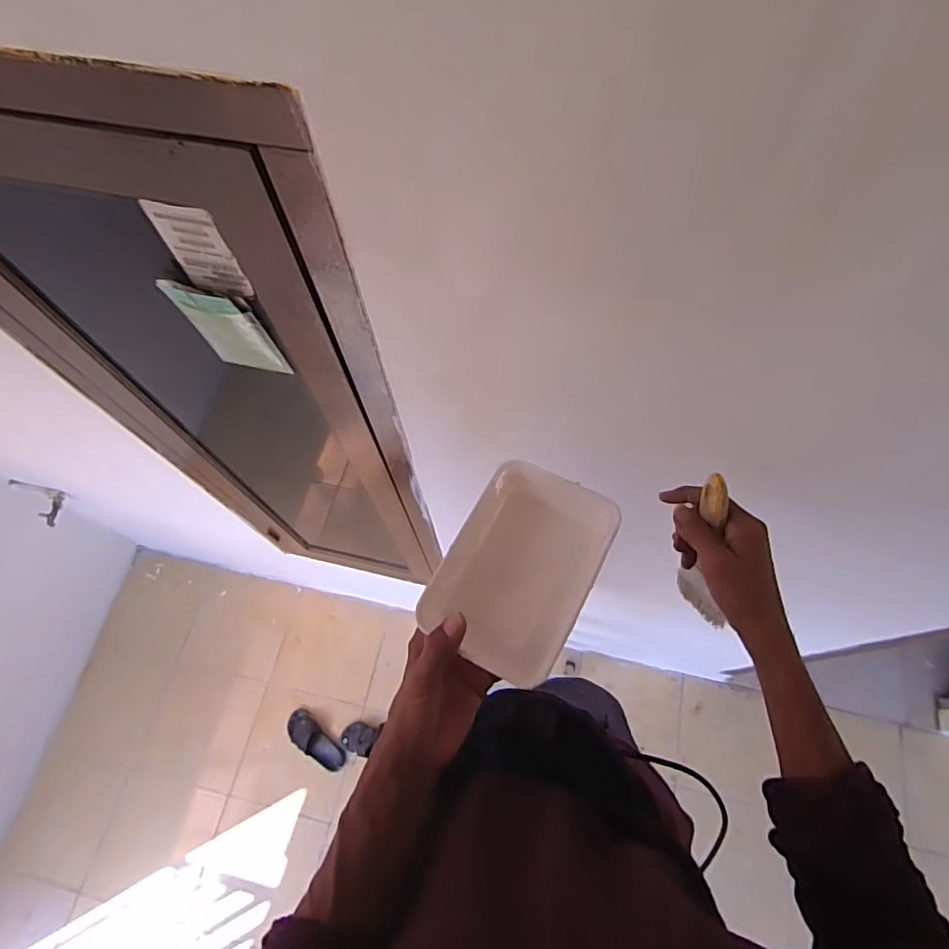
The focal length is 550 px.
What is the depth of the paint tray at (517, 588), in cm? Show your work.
Endpoints: (567, 479), (472, 663)
Physical span ≈ 17.4 cm
Span in the image = √((567 - 472)² + (663 - 479)²) = 207 px
Distance = focal length · physical span / span in the image = 550 · 17.4 / 207 = 46.2 cm
